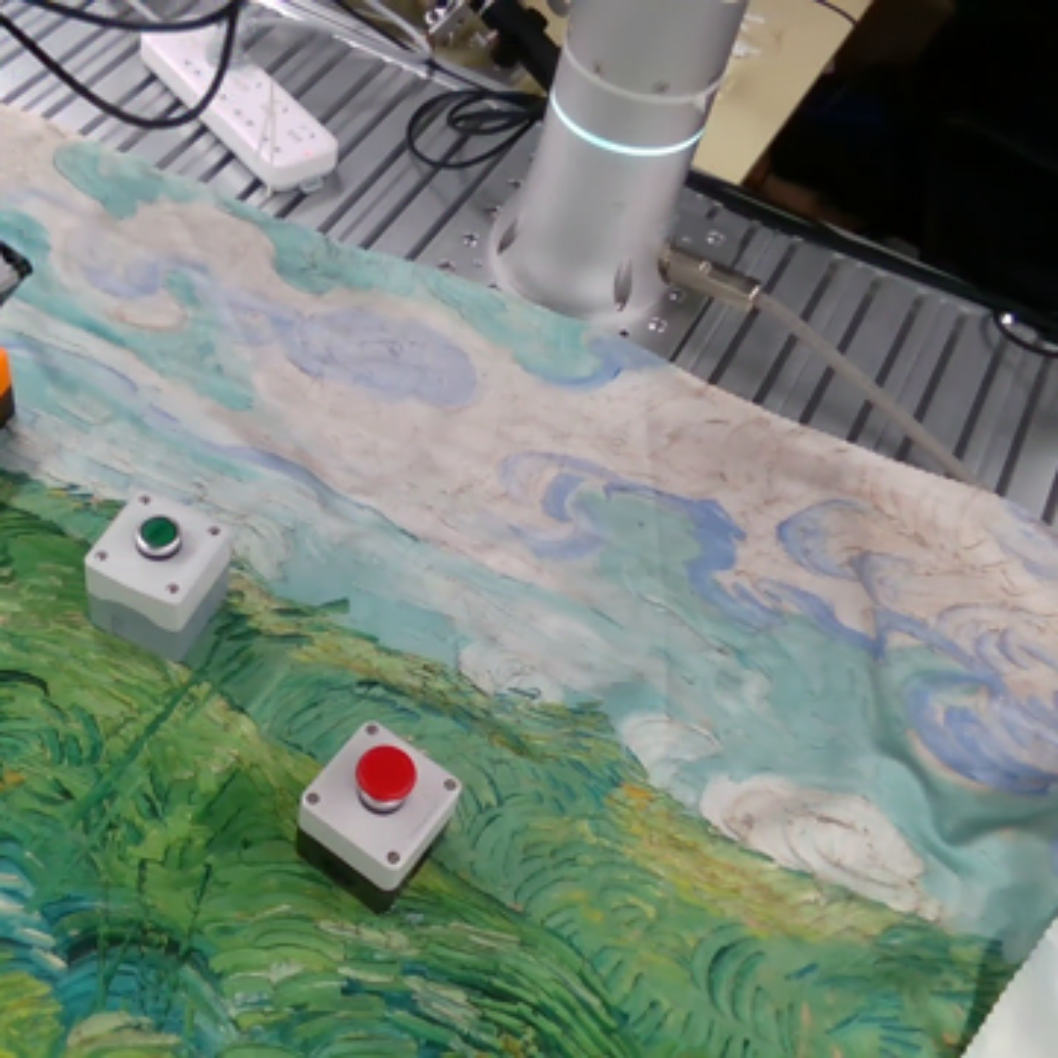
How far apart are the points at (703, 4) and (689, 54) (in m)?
0.040
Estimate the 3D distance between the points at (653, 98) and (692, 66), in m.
0.035
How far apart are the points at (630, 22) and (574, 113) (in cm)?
9.3
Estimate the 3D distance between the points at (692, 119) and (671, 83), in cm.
4.6
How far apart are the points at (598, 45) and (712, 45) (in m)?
0.081
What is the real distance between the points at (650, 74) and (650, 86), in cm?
1.0
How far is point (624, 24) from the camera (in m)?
0.948
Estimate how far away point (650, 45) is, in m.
0.949
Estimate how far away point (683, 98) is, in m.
0.987
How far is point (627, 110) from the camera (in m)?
0.994
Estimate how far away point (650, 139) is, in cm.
101.2
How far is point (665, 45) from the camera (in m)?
0.947
